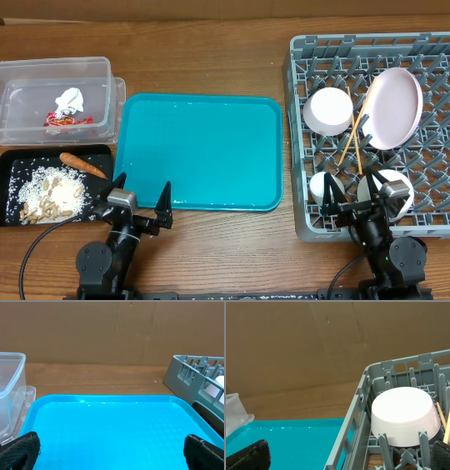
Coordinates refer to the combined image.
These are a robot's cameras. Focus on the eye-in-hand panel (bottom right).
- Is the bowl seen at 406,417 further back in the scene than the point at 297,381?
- no
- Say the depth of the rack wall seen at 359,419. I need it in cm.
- 31.7 cm
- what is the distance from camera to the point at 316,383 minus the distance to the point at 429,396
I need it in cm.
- 46.3 cm
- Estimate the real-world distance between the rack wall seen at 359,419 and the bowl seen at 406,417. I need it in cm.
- 9.9 cm
